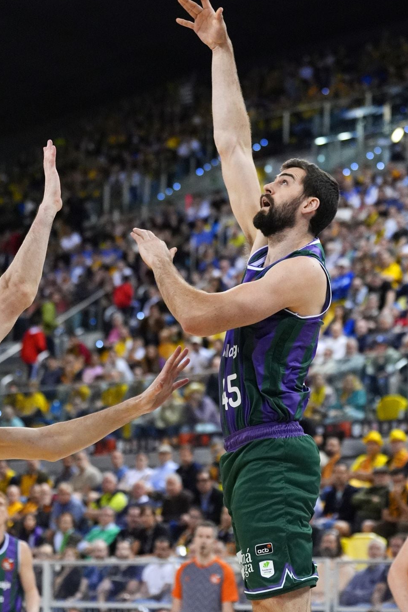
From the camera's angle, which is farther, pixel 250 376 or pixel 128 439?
pixel 128 439

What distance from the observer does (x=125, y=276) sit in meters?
22.3

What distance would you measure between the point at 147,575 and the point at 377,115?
475 inches

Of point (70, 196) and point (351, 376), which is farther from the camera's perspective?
point (70, 196)

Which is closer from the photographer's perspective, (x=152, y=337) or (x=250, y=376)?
(x=250, y=376)

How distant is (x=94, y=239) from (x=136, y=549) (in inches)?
497

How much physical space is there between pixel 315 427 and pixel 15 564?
5.79 m

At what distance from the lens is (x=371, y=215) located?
18900 millimetres

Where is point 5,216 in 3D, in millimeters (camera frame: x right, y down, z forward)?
(-5032, -2273, 27988)

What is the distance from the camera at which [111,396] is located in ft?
55.4

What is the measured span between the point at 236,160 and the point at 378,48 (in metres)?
20.4

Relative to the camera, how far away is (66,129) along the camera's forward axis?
32.6 meters

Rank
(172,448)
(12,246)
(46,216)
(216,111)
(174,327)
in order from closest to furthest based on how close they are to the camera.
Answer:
(46,216) → (216,111) → (172,448) → (174,327) → (12,246)

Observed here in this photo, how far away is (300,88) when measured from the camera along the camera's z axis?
84.8 ft

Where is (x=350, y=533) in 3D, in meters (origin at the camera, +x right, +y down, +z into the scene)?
(1.64, 2.55, 12.52)

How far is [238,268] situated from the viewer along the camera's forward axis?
63.7ft

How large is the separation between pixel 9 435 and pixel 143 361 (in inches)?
528

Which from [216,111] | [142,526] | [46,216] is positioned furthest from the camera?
[142,526]

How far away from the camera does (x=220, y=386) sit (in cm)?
535

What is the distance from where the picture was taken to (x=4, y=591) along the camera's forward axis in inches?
368

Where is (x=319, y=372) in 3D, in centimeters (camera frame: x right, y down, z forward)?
(152, 87, 1451)

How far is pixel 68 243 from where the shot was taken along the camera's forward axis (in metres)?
25.5

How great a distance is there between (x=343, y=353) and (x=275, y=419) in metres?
10.4
